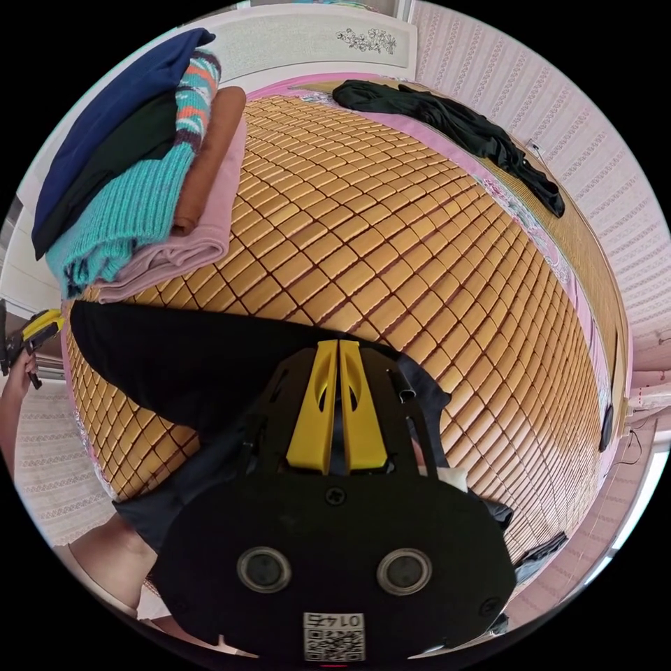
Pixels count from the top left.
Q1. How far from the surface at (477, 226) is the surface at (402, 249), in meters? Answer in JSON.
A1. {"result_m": 0.151}

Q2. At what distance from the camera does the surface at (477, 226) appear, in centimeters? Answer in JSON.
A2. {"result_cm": 20.9}

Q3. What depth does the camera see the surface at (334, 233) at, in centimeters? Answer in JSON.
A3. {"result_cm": 18.9}

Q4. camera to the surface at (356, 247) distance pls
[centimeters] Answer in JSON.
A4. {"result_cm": 18.7}

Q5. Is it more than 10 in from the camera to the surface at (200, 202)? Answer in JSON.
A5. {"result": false}

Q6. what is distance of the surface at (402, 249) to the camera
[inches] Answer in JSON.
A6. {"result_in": 7.5}

